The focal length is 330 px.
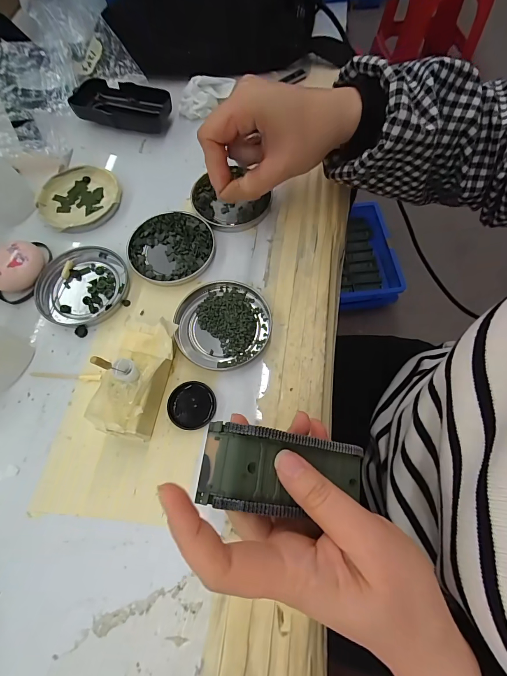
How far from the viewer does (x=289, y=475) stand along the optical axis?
0.577 feet

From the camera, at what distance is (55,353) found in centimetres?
27.4

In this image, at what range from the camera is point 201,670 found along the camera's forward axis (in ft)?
0.637

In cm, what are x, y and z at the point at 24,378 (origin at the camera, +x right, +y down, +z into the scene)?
(-18.5, 3.3, 26.6)

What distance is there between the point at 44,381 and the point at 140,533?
140mm

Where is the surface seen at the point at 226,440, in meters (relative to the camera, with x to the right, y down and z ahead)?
(-0.015, 0.057, 0.184)

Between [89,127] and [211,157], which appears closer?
[211,157]

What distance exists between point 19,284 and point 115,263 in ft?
0.266

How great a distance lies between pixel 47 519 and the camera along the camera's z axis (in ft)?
0.743

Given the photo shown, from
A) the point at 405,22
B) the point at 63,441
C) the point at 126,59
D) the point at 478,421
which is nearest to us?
the point at 478,421

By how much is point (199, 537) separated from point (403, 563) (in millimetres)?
95

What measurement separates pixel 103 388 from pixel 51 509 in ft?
0.302

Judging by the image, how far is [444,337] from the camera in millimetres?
1091

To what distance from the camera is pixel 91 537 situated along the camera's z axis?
8.78 inches

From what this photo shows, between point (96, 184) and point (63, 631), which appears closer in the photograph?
point (63, 631)

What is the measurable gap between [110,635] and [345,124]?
1.261ft

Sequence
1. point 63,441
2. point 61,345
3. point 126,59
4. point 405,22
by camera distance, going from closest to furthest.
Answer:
point 63,441
point 61,345
point 126,59
point 405,22

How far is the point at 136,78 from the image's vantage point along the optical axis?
401 millimetres

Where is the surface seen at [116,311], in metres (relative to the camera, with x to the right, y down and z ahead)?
(-0.119, -0.023, 0.287)

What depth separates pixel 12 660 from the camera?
19.9cm

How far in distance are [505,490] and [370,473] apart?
0.689 ft

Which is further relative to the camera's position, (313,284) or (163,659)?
(313,284)

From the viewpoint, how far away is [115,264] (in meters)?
0.306
